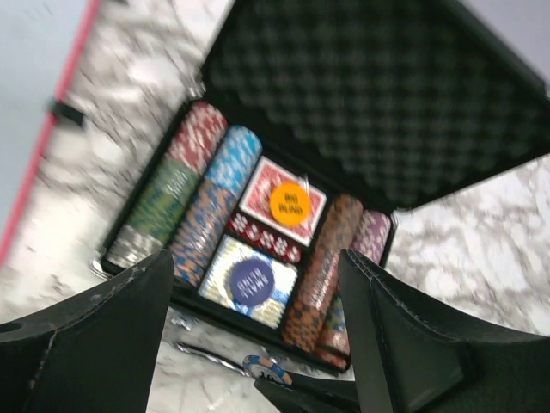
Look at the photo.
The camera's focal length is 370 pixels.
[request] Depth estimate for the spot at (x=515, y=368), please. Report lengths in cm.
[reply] 4.9 cm
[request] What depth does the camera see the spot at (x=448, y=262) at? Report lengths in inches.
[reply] 21.4 in
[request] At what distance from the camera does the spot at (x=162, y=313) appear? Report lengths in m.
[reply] 0.131 m
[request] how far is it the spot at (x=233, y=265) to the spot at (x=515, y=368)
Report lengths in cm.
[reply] 34.1 cm
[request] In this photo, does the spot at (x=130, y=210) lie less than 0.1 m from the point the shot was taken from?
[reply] No
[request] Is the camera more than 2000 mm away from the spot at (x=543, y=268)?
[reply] No
